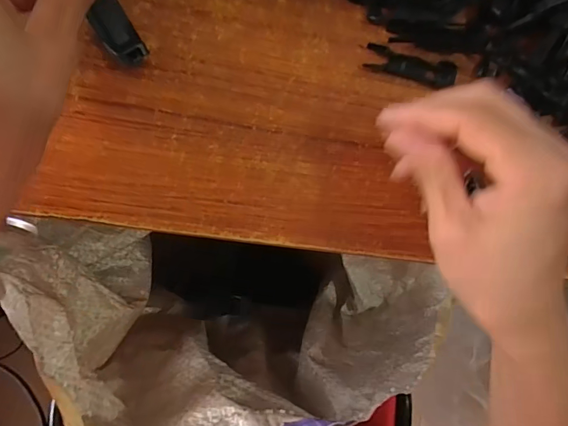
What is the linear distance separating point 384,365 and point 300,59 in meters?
0.242

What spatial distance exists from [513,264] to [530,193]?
3.0 centimetres

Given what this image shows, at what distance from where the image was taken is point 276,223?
23.6 cm

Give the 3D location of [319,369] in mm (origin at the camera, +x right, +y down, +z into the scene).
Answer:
(28, 126, 335)

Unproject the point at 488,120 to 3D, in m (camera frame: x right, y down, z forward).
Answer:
(0.084, -0.038, 0.169)

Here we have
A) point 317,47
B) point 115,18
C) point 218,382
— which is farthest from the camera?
point 218,382

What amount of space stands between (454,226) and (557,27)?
6.18 inches

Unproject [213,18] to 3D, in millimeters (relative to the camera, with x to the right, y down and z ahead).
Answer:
(-39, -107, 228)

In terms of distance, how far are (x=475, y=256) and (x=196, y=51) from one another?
175 mm

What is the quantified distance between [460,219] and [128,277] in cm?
27.6

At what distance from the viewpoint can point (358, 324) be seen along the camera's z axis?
38.4 centimetres

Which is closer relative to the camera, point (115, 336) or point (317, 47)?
point (317, 47)

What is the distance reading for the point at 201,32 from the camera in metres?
0.227

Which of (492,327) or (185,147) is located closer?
(492,327)

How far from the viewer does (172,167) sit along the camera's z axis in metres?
0.226

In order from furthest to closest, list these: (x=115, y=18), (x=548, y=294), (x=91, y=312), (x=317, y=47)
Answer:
1. (x=91, y=312)
2. (x=317, y=47)
3. (x=115, y=18)
4. (x=548, y=294)

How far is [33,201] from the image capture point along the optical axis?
21.3 cm

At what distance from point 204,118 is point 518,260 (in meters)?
0.168

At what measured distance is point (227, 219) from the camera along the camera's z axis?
23.2cm

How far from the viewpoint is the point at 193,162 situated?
22.9 centimetres

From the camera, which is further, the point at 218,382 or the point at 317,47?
the point at 218,382

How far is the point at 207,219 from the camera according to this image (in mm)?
230

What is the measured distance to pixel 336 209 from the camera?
0.242m
